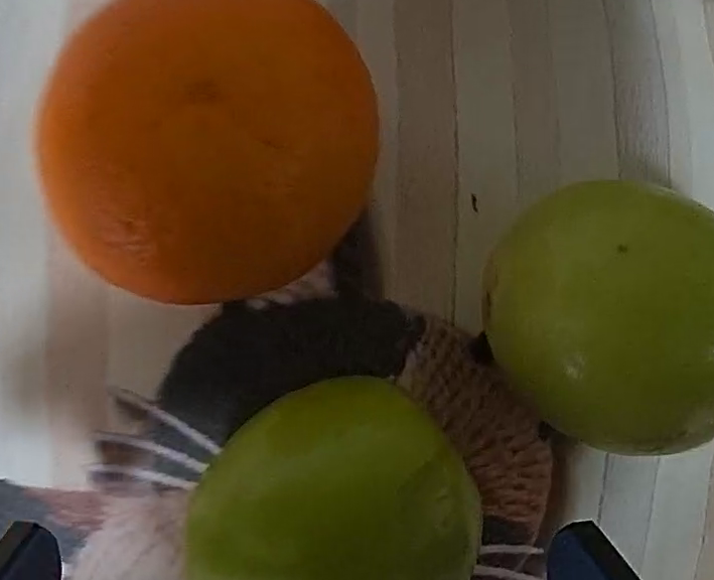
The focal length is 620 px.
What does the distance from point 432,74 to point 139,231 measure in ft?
0.275

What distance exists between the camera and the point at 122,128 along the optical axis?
0.281 ft

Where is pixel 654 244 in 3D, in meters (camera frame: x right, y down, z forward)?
(0.051, -0.009, 0.097)

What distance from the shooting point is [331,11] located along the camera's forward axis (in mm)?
138

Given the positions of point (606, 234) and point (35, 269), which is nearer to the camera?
point (606, 234)

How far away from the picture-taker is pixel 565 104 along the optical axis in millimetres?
144

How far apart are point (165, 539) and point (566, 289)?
105 mm

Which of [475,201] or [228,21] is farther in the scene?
[475,201]

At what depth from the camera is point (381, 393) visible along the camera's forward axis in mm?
108

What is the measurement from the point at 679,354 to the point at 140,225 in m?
0.090

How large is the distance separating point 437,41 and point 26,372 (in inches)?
4.95

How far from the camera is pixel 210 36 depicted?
88 millimetres

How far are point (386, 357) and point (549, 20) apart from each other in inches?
3.78

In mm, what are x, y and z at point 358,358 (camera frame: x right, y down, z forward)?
(0, 15, 138)

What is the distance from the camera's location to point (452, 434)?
140 mm

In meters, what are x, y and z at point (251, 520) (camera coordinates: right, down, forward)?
(-0.017, 0.037, 0.094)

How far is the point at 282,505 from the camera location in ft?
0.307

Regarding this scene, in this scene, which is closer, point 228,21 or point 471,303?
point 228,21

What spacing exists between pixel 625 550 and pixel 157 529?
0.122 meters

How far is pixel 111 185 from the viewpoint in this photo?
0.088 meters

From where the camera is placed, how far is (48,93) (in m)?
0.092
